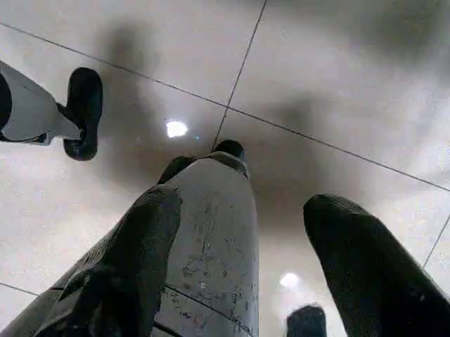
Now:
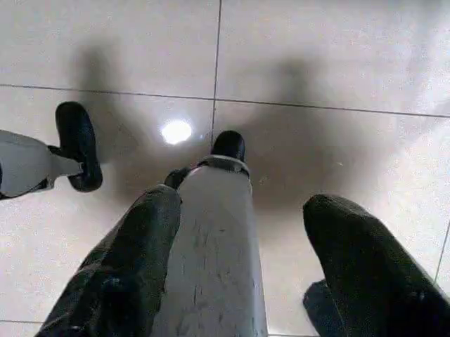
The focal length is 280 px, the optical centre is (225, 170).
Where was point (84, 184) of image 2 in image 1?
[77, 151]
